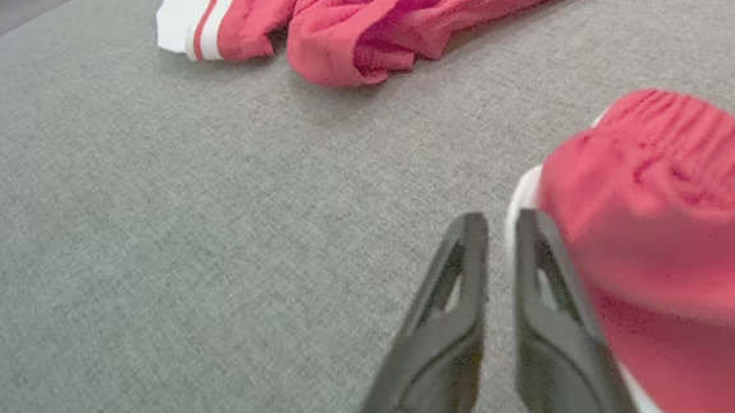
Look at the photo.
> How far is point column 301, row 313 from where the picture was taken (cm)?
19.0cm.
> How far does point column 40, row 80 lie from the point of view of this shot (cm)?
36.4cm.
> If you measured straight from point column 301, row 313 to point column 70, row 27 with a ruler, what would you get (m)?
0.306m.
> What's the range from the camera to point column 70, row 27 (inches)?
16.3in.
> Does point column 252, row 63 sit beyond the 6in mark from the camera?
Yep.
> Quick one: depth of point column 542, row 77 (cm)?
23.4cm.
